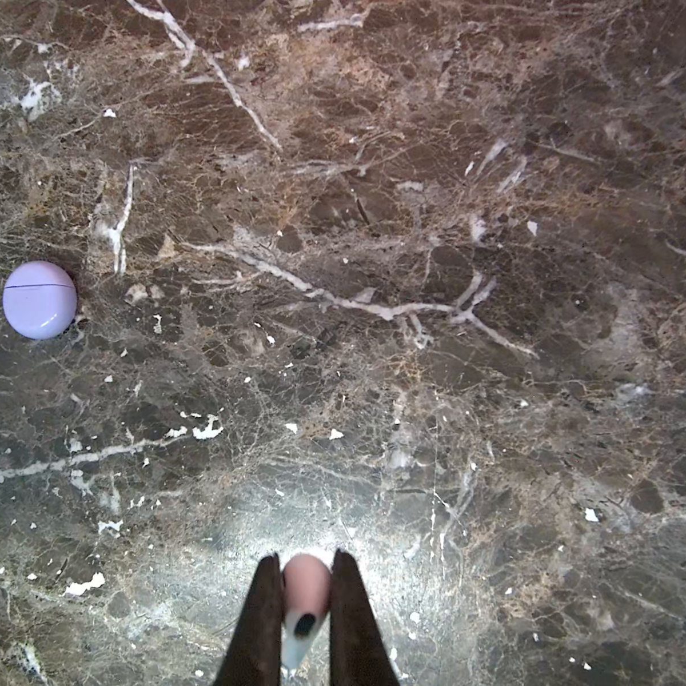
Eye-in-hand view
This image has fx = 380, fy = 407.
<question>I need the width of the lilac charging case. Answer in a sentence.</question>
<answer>The real width of the lilac charging case is roughly 1.9 in.</answer>
